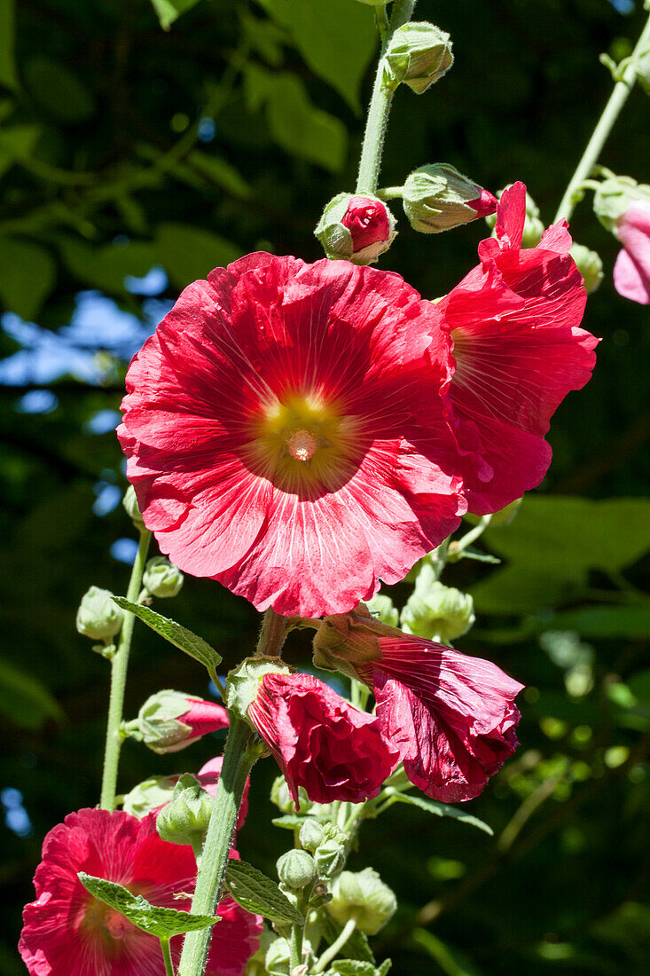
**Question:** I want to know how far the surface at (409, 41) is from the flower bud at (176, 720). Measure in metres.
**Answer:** Close to 0.224 metres.

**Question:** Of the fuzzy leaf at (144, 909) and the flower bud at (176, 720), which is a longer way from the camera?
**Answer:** Probably the flower bud.

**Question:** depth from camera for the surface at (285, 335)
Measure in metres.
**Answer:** Its depth is about 0.431 metres.

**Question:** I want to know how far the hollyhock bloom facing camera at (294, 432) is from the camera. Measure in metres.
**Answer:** 0.453 metres.

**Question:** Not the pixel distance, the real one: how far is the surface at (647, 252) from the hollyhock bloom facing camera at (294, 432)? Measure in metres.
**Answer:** That's roughly 0.223 metres.

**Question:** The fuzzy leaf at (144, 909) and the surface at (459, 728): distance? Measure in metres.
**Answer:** Straight line: 0.097 metres.

